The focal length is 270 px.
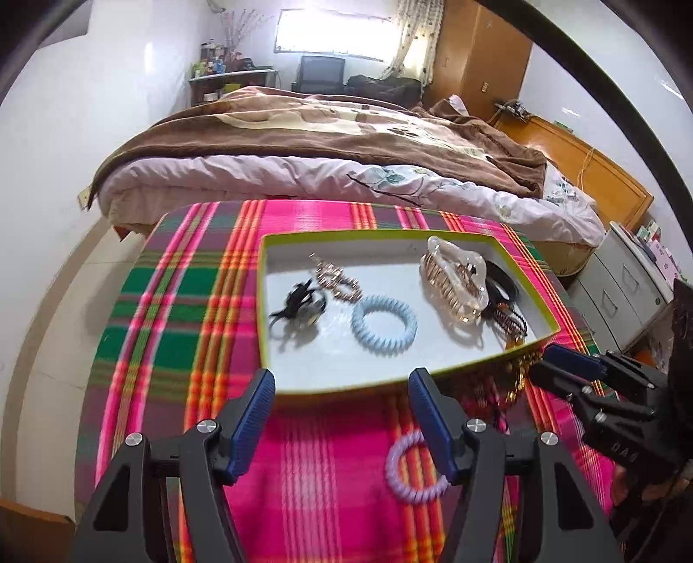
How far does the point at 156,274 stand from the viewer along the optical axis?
0.740ft

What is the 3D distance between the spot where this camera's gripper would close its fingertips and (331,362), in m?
0.066

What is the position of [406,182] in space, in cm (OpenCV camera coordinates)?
(15.1, -29.2, 58.2)

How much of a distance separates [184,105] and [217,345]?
2.515 metres

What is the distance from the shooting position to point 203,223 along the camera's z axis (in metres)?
0.288

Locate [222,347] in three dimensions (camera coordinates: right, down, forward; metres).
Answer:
(-0.094, 0.035, 0.191)

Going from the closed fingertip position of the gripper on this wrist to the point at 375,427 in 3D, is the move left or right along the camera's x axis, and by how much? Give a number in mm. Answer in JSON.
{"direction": "right", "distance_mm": 22}

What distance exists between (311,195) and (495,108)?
6.755 feet

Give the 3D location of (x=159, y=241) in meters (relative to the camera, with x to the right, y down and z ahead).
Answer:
(-0.220, -0.074, 0.258)

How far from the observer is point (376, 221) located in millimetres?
333

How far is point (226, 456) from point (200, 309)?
17.2cm

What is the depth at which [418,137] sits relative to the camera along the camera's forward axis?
0.959 metres

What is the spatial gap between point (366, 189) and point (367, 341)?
469 millimetres

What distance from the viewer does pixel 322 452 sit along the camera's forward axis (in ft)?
0.503

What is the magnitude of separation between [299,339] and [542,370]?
0.598ft

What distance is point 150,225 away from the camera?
1.753 ft

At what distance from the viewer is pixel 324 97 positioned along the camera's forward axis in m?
1.382

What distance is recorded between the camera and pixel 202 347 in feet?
0.614

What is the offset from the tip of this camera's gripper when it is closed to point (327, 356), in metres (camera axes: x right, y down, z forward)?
(-0.012, 0.005, 0.068)

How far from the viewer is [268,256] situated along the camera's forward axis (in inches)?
9.56

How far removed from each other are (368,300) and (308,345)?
0.216 feet

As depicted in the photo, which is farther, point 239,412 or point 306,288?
point 306,288

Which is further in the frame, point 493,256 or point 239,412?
point 493,256

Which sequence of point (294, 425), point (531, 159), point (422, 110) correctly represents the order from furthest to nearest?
point (422, 110), point (531, 159), point (294, 425)

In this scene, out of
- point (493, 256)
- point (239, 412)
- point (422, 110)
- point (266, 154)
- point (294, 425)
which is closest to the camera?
point (239, 412)

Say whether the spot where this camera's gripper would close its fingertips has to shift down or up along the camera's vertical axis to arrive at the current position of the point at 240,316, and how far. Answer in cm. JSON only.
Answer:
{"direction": "up", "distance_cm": 2.4}

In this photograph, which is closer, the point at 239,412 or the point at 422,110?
the point at 239,412
